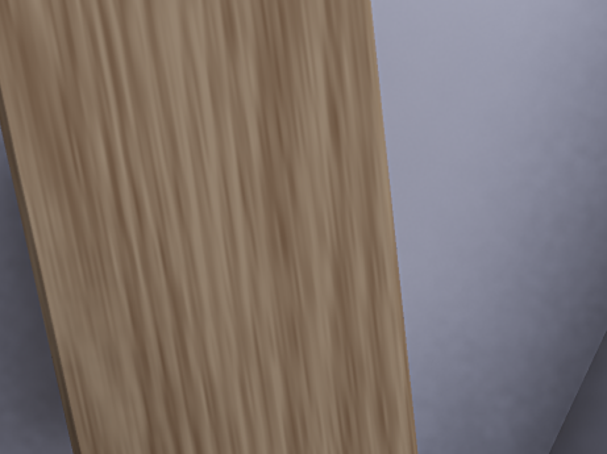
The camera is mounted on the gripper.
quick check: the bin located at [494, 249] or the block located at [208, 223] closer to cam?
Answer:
The block.
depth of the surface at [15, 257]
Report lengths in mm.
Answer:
Approximately 147 mm.
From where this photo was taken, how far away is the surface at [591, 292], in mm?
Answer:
Approximately 165 mm.
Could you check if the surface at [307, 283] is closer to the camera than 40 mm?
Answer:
No.
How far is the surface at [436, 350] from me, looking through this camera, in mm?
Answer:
Approximately 163 mm.
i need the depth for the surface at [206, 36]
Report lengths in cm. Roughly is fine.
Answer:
Approximately 8 cm.
